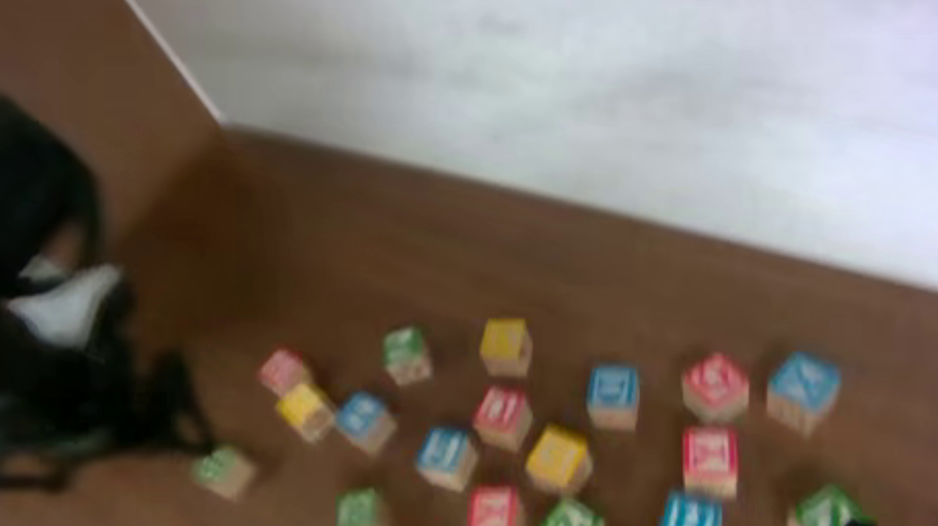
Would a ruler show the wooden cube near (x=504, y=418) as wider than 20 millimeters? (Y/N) Y
